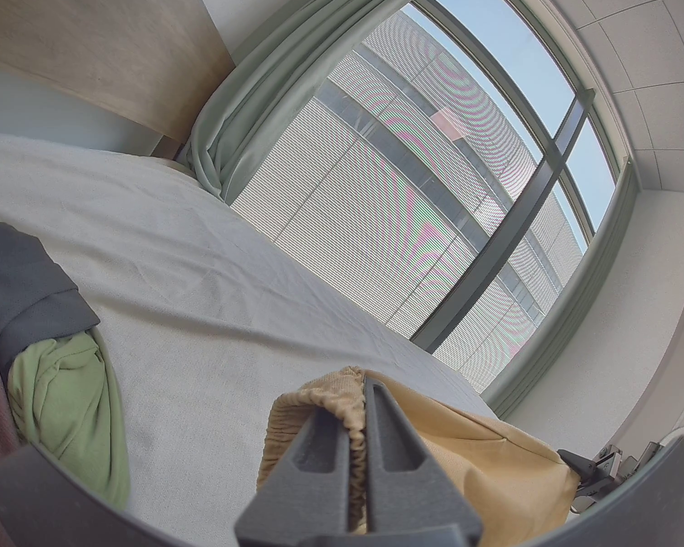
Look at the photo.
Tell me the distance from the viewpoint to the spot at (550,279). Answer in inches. 53.7 inches
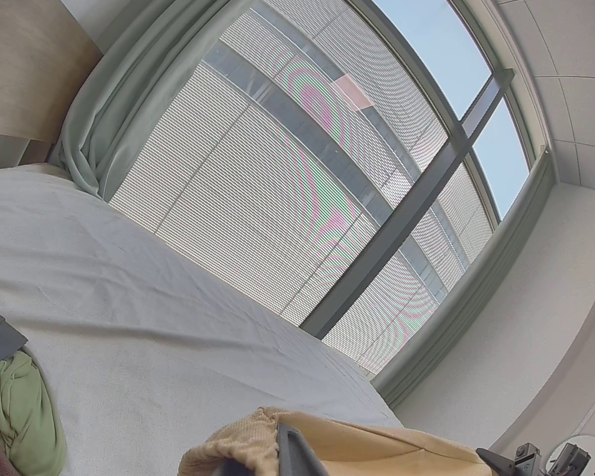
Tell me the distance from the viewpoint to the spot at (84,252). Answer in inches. 18.8 inches
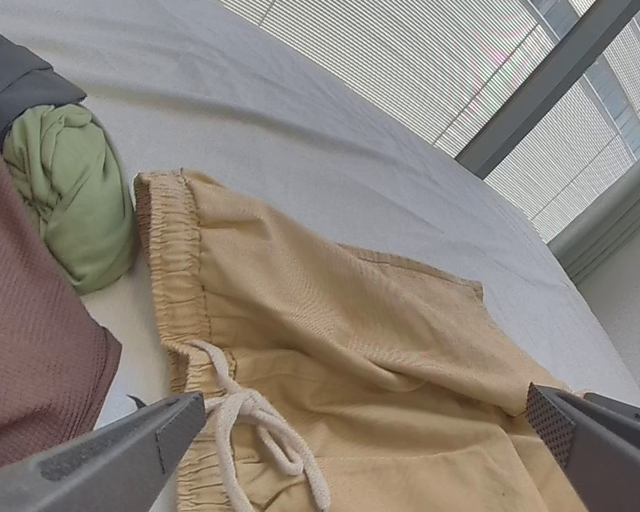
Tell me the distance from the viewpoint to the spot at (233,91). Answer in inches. 18.3 inches
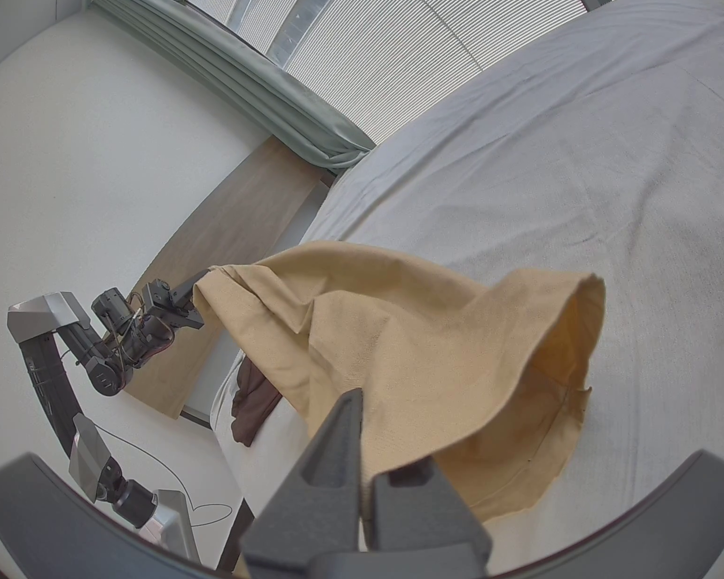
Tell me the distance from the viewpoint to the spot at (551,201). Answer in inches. 9.2 inches
